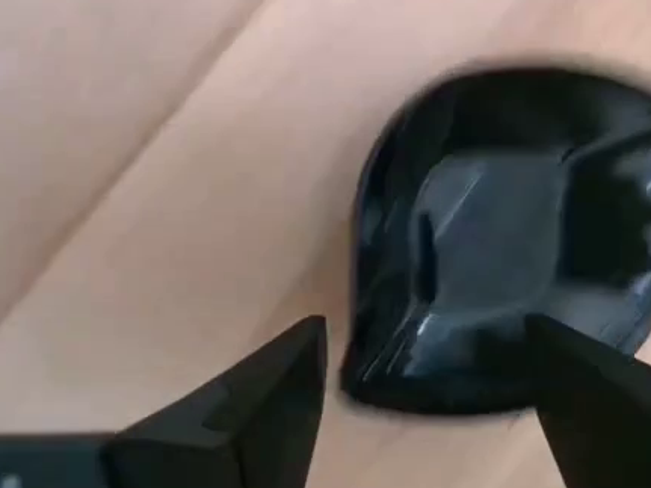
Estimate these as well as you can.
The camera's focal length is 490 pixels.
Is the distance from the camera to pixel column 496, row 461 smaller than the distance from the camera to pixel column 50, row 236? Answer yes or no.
No
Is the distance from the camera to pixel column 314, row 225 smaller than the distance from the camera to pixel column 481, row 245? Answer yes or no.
No
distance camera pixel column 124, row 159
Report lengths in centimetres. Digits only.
11.7
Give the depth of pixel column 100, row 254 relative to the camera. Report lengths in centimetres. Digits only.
12.0
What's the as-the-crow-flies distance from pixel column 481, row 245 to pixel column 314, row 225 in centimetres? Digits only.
4.3
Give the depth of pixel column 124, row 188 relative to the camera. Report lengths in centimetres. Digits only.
11.8
